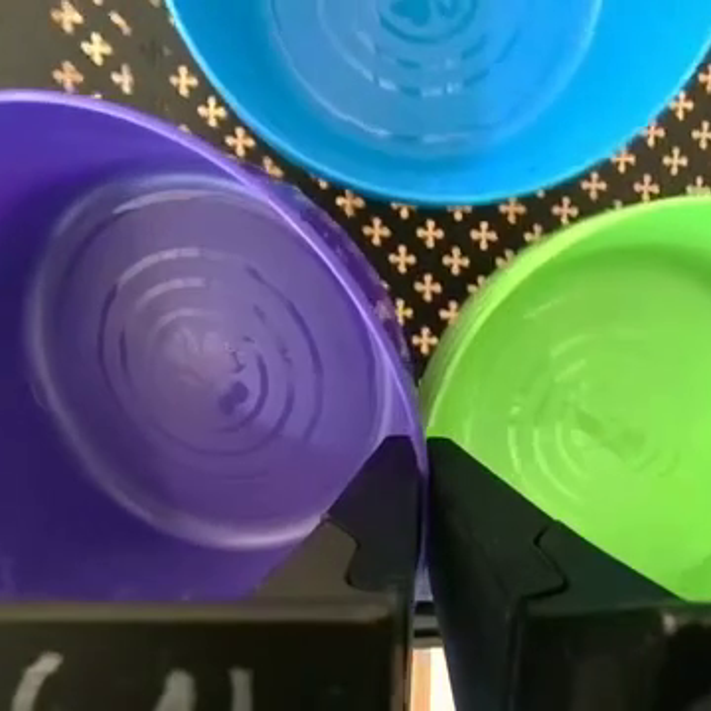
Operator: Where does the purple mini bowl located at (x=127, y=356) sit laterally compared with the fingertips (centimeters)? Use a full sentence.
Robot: Relative to the jaws, the side-to-side position of the purple mini bowl located at (x=127, y=356) is 6.2 cm to the left.
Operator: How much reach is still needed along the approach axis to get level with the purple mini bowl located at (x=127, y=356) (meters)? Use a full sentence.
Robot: The purple mini bowl located at (x=127, y=356) lies ahead of the gripper tips, along the gripper axis, by 0.034 m.
